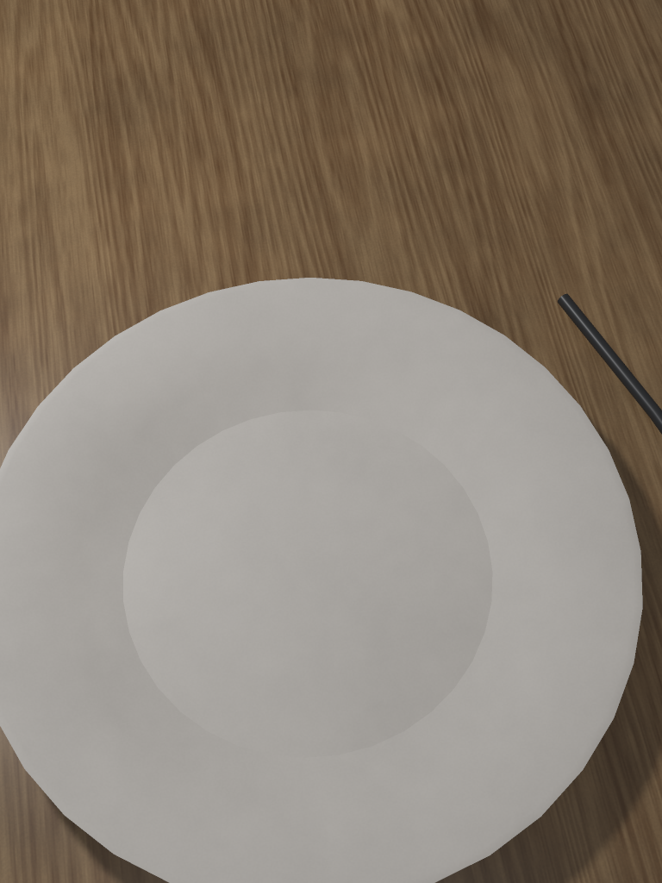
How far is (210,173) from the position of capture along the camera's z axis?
0.541 meters

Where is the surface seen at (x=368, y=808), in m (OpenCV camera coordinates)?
(0.013, 0.123, 0.399)

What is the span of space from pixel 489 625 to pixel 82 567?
152 mm

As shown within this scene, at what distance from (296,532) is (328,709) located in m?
0.069

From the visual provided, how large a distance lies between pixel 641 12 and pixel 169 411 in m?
0.317

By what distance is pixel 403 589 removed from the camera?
0.443 metres

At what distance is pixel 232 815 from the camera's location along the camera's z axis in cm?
39.7

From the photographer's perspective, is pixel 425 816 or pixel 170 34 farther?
pixel 170 34

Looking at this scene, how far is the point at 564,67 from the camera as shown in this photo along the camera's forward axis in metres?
0.569

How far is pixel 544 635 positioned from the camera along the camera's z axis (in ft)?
1.399

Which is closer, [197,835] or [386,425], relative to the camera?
[197,835]

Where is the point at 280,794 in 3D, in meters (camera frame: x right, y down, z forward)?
(-0.017, 0.120, 0.404)

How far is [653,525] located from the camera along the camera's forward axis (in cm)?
45.8

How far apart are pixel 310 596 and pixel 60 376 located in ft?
0.471

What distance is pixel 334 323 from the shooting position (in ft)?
1.583

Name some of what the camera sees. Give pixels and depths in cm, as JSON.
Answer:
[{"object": "plate", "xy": [311, 588], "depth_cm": 44.3}]

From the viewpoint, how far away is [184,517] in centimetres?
45.7

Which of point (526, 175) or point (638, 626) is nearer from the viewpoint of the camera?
point (638, 626)
